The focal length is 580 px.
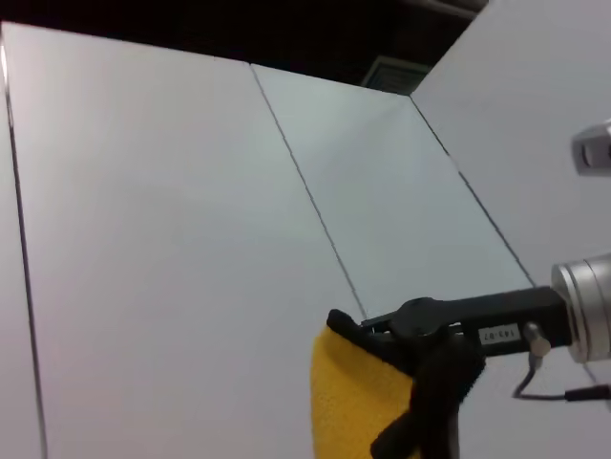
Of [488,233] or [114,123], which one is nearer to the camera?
[114,123]

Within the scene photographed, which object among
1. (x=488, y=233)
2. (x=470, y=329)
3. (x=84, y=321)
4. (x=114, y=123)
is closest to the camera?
(x=470, y=329)

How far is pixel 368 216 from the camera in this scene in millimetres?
811

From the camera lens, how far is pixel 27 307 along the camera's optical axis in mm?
523

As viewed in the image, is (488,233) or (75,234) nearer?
(75,234)

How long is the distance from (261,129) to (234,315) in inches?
12.50

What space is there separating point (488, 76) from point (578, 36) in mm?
148

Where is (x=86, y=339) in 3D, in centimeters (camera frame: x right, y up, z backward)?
(-19.2, -9.7, -52.9)

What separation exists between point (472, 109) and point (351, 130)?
22.8 centimetres

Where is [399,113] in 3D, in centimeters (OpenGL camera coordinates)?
(17.5, 20.7, -101.8)

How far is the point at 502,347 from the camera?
385 millimetres

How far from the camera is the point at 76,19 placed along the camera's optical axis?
1669 mm

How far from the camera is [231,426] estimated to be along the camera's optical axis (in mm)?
539

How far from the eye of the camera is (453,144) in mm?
1009

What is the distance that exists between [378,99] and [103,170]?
1.740 feet

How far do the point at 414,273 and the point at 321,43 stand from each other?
1.51 metres

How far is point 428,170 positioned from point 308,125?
21.4 cm

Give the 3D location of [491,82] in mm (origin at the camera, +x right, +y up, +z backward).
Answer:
(320, 249, -978)

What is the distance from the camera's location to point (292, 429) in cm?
56.4

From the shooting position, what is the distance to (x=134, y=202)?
65.0 centimetres

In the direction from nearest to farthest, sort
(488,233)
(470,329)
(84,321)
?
(470,329) < (84,321) < (488,233)

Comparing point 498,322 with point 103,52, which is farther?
point 103,52

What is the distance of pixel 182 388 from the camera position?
541 millimetres
